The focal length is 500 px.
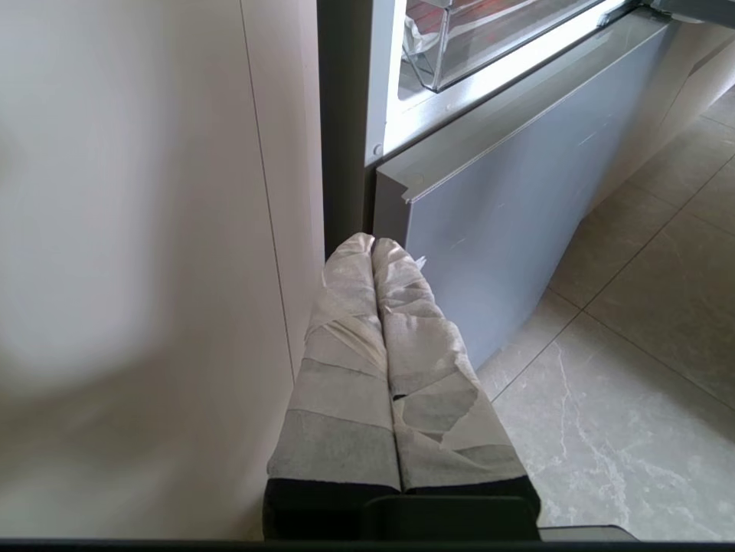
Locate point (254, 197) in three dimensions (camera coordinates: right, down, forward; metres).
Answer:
(-0.099, -0.068, 0.428)

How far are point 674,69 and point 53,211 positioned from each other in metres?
1.32

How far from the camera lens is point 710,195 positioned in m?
1.68

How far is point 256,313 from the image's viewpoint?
53.5cm

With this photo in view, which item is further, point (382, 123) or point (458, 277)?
point (458, 277)

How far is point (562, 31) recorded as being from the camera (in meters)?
0.64

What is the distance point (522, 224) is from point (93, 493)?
0.66m

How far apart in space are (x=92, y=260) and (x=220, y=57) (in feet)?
0.55

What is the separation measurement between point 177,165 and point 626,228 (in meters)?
1.53

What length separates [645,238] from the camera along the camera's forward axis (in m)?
1.55

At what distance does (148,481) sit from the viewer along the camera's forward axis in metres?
0.58

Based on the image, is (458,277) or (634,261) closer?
(458,277)

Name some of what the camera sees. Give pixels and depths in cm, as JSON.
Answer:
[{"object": "bottom fridge door", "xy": [494, 231], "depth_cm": 69.2}, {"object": "tiled floor", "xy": [694, 322], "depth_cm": 137.5}]

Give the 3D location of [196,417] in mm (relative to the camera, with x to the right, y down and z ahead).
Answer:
(-202, 166, 570)

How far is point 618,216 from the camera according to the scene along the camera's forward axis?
160.8 centimetres

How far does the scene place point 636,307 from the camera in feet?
4.58

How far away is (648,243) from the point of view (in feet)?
5.07

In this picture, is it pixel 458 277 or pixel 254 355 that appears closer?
pixel 254 355
